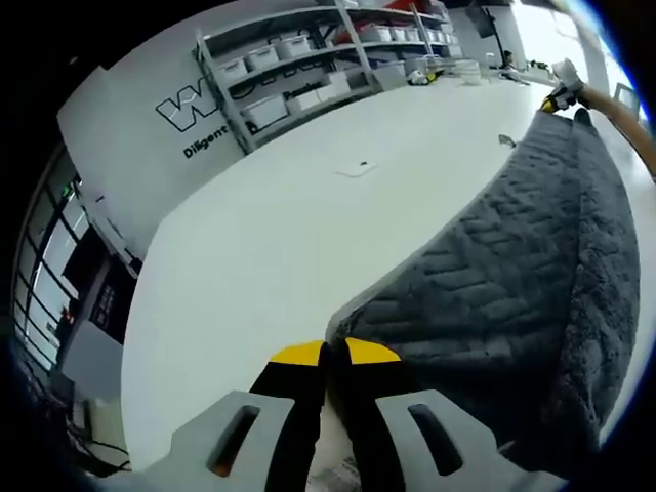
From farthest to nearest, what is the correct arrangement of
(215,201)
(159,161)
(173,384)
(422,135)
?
(159,161) → (215,201) → (422,135) → (173,384)

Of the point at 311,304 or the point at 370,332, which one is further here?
the point at 311,304

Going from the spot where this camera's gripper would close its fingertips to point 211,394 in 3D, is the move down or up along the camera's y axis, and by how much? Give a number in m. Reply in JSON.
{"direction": "down", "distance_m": 0.064}

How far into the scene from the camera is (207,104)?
1638 mm

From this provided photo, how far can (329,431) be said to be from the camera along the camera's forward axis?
3.31 inches

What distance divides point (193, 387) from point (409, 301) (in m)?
0.185

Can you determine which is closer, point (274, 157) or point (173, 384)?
point (173, 384)

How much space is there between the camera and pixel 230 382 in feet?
0.407

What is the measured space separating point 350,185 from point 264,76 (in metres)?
2.516

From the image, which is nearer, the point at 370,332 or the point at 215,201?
the point at 370,332

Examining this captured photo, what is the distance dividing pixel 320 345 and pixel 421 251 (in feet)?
0.286

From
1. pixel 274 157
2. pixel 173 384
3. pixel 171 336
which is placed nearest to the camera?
pixel 173 384

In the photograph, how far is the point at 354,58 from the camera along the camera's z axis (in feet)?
7.025

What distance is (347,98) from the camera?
7.300 ft

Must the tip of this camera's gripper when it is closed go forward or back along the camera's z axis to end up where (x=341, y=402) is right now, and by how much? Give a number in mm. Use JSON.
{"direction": "back", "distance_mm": 32}

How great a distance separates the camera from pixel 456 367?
7.6cm

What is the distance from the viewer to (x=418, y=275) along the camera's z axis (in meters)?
0.123

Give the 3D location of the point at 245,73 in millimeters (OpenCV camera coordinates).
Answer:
(-786, -1562, 1390)

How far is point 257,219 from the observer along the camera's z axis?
286 mm

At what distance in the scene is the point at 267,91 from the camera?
1925 mm

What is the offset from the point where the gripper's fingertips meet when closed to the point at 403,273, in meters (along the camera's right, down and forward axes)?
(0.046, -0.034, 0.004)

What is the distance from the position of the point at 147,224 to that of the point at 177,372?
2.383 meters

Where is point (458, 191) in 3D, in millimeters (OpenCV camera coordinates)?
(123, -53, 181)

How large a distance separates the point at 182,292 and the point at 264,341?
0.563 ft

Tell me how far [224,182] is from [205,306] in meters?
0.460

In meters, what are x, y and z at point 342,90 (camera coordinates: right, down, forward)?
(0.119, -1.736, 1.988)

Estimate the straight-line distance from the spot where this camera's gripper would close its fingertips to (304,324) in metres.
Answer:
0.025
